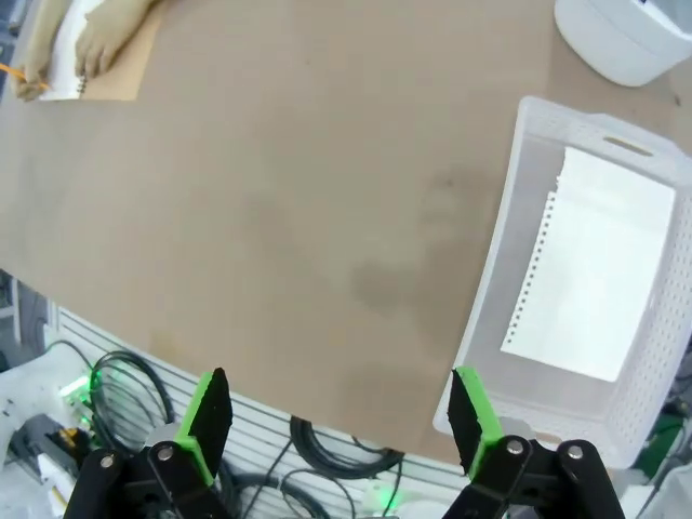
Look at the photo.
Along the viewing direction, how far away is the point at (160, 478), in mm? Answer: 77 millimeters.
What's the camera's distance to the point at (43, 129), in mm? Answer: 499 millimeters.
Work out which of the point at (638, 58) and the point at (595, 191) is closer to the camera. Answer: The point at (638, 58).
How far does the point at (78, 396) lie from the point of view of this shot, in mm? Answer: 678 millimeters.
